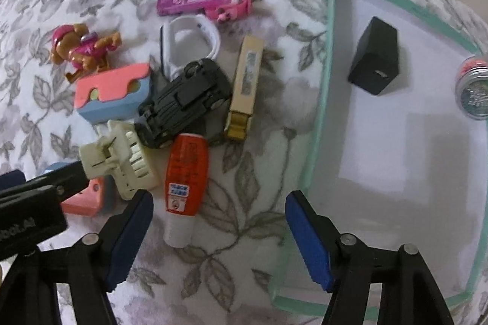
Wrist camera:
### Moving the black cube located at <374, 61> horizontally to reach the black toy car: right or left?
Left.

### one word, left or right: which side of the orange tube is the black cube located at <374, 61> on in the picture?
Right.

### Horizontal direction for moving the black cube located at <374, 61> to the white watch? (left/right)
Left.

